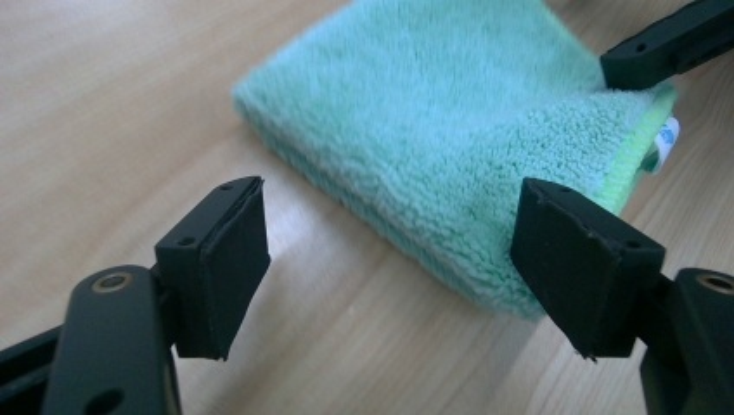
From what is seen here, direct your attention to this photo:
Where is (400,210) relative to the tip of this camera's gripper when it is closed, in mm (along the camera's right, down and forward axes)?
(6, 5, 9)

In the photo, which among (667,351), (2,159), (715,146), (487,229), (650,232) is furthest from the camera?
(715,146)

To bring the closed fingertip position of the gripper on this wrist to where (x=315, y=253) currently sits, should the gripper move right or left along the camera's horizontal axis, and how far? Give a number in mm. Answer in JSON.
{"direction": "left", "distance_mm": 23}

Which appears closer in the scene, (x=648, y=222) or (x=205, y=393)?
(x=205, y=393)

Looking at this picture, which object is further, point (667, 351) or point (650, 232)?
point (650, 232)

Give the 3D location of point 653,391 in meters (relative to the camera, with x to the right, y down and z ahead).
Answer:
(0.050, 0.032, 0.065)

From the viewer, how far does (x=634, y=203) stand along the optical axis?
0.159 metres

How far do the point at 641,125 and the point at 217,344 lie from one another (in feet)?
0.505

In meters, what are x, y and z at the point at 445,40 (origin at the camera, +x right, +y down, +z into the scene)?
(0.032, -0.069, 0.155)

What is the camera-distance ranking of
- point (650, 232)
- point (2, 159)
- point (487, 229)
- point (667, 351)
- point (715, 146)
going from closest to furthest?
point (667, 351)
point (487, 229)
point (2, 159)
point (650, 232)
point (715, 146)

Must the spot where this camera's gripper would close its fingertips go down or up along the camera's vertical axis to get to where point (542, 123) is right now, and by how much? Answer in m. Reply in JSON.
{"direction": "up", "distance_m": 0.024}

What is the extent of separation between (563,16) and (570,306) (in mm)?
178

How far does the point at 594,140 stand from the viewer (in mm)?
123

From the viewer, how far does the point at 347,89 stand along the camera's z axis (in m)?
0.133

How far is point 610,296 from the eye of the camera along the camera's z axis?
0.225 ft

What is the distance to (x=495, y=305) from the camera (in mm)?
106

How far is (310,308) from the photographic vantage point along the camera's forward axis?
12.5 centimetres

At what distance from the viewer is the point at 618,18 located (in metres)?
0.201

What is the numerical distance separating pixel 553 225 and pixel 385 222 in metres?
0.059

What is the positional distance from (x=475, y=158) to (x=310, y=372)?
0.086 m

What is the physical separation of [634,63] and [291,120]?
12.1 centimetres

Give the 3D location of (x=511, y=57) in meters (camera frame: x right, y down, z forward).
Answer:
(0.061, -0.064, 0.158)

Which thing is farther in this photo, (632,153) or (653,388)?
(632,153)

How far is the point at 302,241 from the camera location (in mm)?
132

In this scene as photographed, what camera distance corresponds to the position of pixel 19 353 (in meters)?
0.059

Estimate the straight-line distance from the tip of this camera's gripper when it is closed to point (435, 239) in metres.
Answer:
0.020

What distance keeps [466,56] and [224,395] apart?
0.495 ft
